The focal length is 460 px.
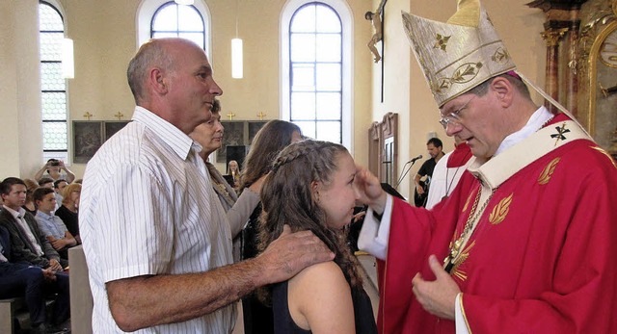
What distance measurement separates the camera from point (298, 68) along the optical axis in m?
12.4

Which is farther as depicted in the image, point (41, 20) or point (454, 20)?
point (41, 20)

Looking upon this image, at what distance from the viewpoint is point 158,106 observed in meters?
1.47

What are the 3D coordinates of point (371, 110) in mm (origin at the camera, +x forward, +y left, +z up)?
(11969, -1634, 1472)

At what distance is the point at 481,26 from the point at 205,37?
11.2m

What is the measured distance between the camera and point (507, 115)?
1620mm

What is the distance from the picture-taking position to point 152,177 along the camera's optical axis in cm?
121

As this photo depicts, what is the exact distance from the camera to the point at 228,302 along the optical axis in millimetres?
1228

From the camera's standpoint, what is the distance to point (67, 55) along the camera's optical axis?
9453 mm

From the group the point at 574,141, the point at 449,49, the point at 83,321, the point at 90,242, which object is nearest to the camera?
the point at 90,242

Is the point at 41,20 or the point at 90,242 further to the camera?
the point at 41,20

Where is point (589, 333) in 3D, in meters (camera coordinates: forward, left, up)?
(1.25, -0.76, -0.45)

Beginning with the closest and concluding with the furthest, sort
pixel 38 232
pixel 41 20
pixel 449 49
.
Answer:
pixel 449 49, pixel 38 232, pixel 41 20

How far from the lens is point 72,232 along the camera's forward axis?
19.8 ft

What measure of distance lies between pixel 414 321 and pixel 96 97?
457 inches

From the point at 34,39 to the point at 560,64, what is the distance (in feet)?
34.6

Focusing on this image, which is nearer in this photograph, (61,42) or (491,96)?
(491,96)

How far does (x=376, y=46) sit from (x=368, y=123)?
214cm

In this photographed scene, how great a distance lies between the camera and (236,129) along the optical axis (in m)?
11.8

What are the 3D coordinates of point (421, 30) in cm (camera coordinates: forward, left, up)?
(189, -46, 56)

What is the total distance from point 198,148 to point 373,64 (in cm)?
1039

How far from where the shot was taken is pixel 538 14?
703 cm

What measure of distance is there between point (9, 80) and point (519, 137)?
10.5m
